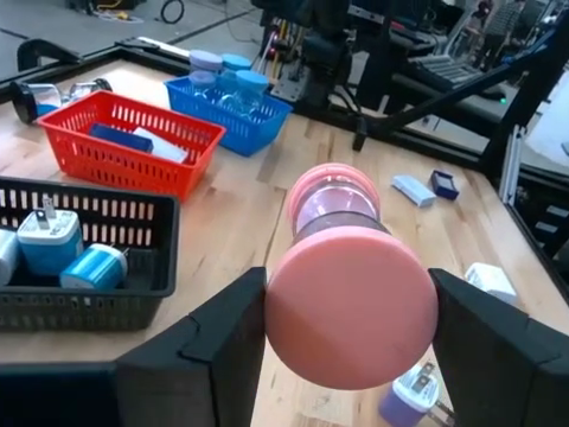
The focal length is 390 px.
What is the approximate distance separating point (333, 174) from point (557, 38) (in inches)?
24.33

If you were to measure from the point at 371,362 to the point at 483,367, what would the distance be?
3.0 cm

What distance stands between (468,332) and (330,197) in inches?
2.60

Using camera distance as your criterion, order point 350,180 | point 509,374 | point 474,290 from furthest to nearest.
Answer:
point 350,180 > point 474,290 > point 509,374

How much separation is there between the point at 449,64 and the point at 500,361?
1063 millimetres

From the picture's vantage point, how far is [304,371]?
97 mm

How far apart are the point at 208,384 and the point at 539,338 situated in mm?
56

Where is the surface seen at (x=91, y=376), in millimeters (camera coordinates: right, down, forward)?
(-17, 15, 36)

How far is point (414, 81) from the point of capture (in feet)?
2.790

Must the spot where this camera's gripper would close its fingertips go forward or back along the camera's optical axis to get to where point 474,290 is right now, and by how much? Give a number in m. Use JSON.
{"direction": "back", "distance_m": 0.022}

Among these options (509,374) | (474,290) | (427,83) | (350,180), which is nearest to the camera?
(509,374)

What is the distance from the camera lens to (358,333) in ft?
0.302

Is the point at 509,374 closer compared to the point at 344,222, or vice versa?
the point at 509,374

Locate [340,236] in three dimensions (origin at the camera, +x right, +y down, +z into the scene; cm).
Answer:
(1.3, 0.5, 8.8)

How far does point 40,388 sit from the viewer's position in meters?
0.036

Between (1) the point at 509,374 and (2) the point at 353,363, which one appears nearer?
(1) the point at 509,374

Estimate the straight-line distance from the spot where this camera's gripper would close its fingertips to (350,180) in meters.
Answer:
0.049

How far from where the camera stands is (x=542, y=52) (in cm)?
56.8

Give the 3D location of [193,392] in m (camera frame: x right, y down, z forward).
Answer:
(-0.013, 0.025, 0.054)

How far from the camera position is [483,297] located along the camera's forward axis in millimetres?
82

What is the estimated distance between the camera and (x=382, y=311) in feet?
0.295

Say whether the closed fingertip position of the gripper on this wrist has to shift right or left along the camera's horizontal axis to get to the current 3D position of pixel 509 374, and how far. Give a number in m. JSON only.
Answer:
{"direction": "right", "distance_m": 0.021}

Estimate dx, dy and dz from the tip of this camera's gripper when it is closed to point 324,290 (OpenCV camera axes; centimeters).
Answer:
(-0.8, -0.2, -1.9)

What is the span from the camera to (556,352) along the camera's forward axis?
0.057 meters

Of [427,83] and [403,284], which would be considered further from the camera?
[427,83]

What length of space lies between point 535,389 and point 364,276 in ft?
0.131

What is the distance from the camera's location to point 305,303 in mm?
91
